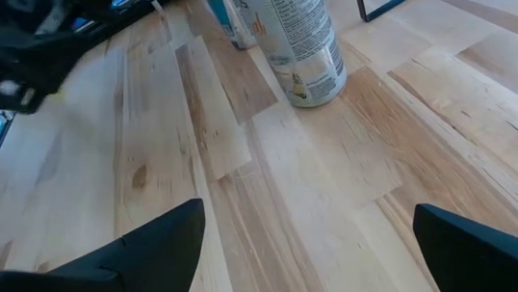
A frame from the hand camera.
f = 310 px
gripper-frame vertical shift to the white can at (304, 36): 6 centimetres up.
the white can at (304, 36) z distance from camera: 22 centimetres.
